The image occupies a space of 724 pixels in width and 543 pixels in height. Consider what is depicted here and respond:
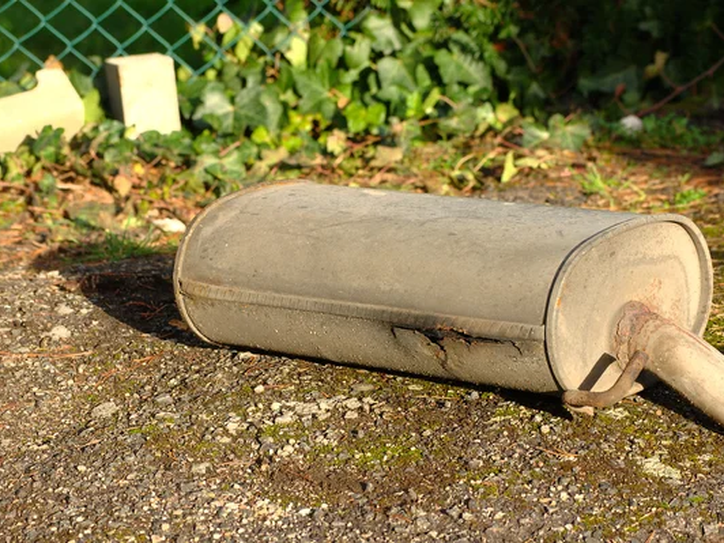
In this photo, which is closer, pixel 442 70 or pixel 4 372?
pixel 4 372

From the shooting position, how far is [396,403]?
2466 mm

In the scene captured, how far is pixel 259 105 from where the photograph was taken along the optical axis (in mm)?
4298

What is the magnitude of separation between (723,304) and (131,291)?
5.26 ft

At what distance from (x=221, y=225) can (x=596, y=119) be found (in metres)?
2.30

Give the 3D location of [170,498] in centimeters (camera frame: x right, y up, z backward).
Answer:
(-35, -42, -210)

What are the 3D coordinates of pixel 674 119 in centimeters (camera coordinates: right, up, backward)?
(124, 60, -451)

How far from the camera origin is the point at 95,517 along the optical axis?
2045 millimetres

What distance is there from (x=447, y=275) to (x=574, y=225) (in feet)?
0.96

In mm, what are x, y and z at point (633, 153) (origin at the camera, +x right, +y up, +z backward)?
(1029, 449, -4308)

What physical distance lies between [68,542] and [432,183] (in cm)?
238

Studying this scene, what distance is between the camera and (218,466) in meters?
2.23

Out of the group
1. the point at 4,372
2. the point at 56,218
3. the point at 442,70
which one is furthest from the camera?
the point at 442,70

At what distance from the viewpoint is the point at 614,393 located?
221cm

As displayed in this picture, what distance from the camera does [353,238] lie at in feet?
7.99

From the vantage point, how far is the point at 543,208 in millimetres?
2529

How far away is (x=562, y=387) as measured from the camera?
225 cm

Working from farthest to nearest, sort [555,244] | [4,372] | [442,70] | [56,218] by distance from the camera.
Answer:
[442,70] → [56,218] → [4,372] → [555,244]

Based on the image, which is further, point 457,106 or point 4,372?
point 457,106

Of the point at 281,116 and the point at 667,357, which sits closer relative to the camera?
the point at 667,357

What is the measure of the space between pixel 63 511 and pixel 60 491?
0.24 feet

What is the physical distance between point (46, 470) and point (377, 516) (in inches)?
26.3

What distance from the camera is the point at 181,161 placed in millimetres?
4106
